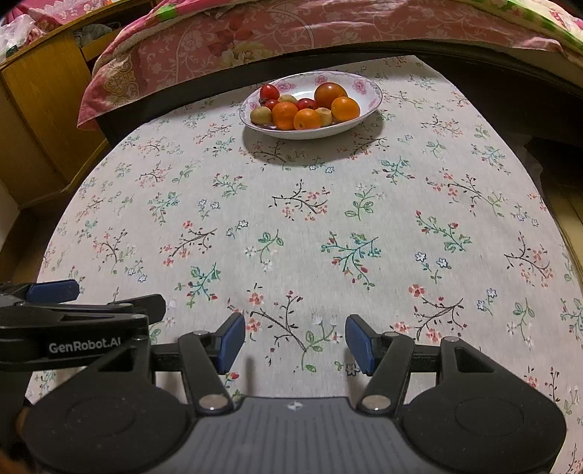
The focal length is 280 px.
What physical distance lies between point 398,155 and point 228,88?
33.4 cm

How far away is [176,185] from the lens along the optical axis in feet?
1.032

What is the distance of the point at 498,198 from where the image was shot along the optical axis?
21.6cm

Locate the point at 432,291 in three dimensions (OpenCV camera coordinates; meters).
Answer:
(0.103, 0.038, 0.182)

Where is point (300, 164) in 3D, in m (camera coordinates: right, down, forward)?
(0.010, -0.078, 0.292)

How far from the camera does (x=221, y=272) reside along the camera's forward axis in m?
0.225

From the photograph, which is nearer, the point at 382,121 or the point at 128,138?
the point at 382,121

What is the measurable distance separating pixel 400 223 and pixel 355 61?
33.1 cm

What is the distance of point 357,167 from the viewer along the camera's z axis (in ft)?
0.893

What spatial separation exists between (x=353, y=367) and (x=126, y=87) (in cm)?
58.8

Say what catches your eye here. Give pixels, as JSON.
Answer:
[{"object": "wooden cabinet", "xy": [34, 120]}]

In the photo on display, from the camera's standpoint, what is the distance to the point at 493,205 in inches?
8.35

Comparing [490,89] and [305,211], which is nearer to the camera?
[305,211]

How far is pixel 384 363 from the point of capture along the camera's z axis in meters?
0.071

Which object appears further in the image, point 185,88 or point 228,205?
point 185,88

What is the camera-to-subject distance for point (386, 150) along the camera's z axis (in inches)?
11.02

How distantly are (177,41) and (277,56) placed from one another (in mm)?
185

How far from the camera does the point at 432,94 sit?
0.345 m
